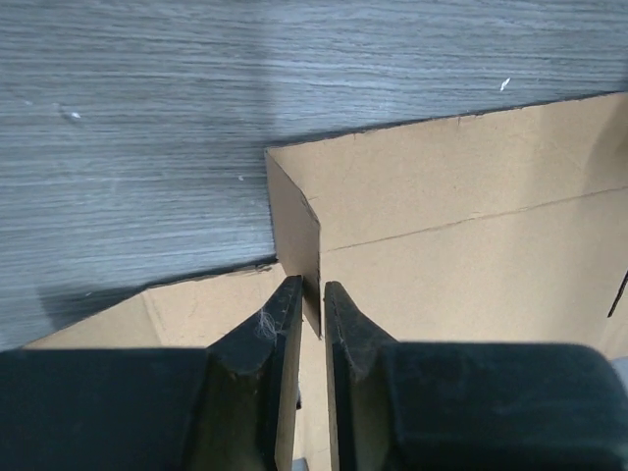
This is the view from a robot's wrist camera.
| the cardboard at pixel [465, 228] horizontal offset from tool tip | Right: 8.8 centimetres. |
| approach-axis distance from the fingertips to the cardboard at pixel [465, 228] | 6.1 centimetres. |
